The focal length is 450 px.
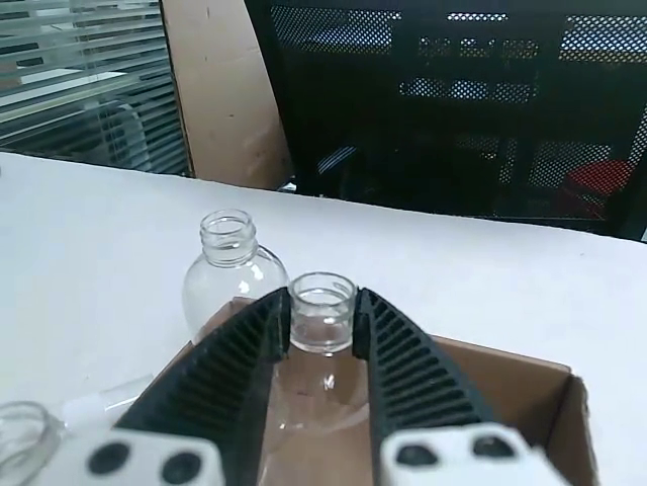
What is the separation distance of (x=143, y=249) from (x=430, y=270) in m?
0.270

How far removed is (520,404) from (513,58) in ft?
1.520

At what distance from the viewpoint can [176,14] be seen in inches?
51.74

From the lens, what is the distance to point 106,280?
15.40 inches

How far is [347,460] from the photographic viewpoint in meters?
0.226

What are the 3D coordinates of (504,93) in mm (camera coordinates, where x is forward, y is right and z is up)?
(576, 217, 188)

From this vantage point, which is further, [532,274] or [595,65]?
[595,65]

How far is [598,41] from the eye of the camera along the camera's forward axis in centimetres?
50.9

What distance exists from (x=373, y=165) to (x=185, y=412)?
0.647m

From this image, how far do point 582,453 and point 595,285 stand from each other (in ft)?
0.757

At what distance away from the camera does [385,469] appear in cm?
7.2

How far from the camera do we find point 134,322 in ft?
1.116

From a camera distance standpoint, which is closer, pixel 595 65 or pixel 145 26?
pixel 595 65

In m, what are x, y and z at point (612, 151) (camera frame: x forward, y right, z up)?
(0.583, 0.356, 0.117)

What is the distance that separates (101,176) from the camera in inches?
22.66

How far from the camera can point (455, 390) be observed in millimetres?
90
